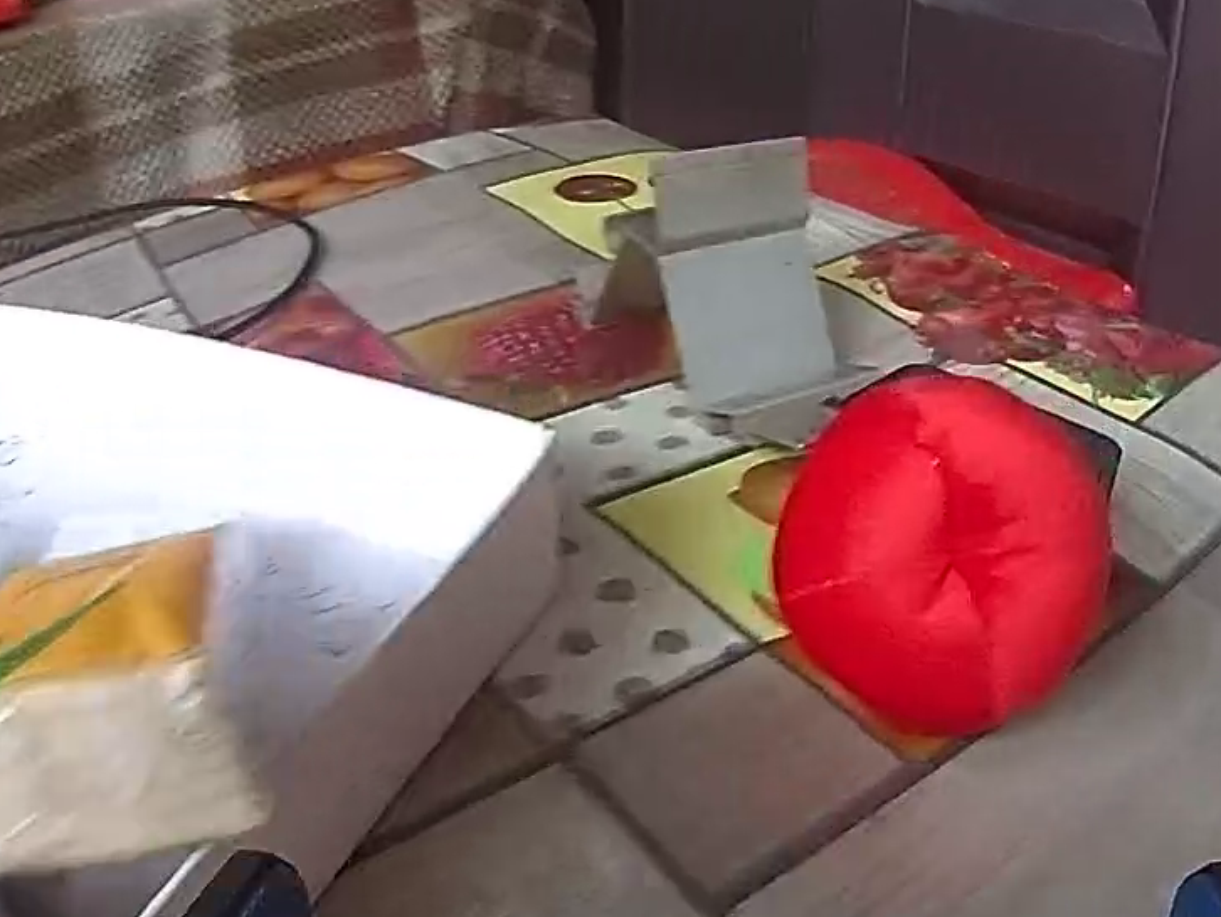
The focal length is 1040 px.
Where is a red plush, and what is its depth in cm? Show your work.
Position in the image: (942, 524)
Edge pixels: (812, 449), (1080, 653)
Span in the image = sqrt((1080 - 812)^2 + (653 - 449)^2) = 337 px
Actual span ≈ 6.6 cm
Depth = focal length * actual span / span in the image = 1040 * 6.6 / 337 = 20.4 cm
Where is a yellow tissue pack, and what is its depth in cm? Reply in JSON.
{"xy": [64, 736], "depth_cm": 11.0}
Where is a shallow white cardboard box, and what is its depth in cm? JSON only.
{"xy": [401, 515], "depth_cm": 23.2}
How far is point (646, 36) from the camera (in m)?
0.680
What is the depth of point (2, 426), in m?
0.282
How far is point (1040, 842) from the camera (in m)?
0.189
